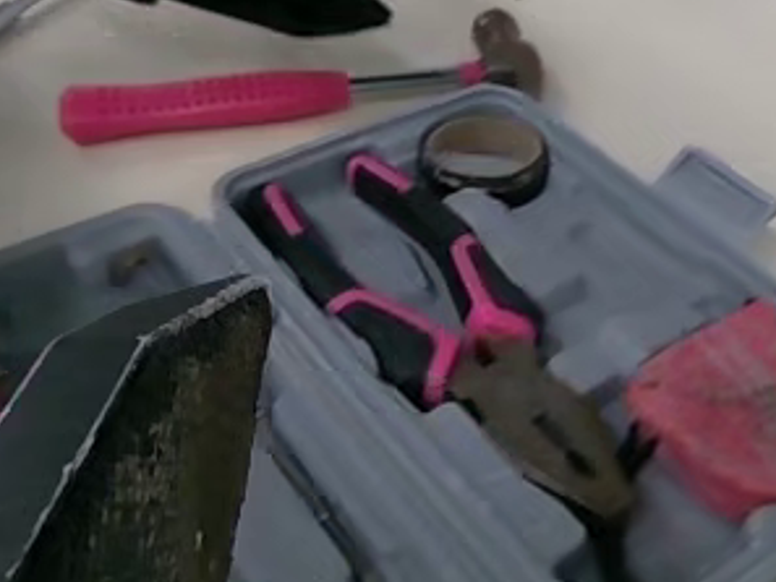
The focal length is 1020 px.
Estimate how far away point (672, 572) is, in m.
0.239
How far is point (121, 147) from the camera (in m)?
0.368
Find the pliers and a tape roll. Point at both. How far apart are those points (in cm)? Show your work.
Pliers: at (549, 429), depth: about 25.6 cm
Tape roll: at (497, 155), depth: about 35.8 cm
Difference across the image: about 7.9 cm
Depth difference = 35.8 - 25.6 = 10.2 cm
Straight-line distance = sqrt(difference across the image^2 + depth difference^2) = sqrt(7.9^2 + 10.2^2) = 12.9 cm
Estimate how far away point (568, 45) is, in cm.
45.5
